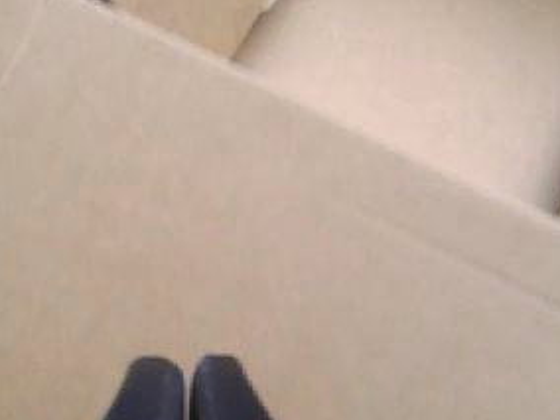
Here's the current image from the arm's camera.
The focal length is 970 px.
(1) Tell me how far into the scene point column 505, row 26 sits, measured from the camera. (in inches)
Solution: 19.5 in
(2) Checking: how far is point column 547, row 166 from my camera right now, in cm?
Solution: 46.9 cm
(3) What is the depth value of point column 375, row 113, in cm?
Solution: 46.7 cm
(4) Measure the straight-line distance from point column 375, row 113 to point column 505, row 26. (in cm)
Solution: 8.4 cm
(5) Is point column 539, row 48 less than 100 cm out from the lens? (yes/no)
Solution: yes
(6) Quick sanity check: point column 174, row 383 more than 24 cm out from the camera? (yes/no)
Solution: no
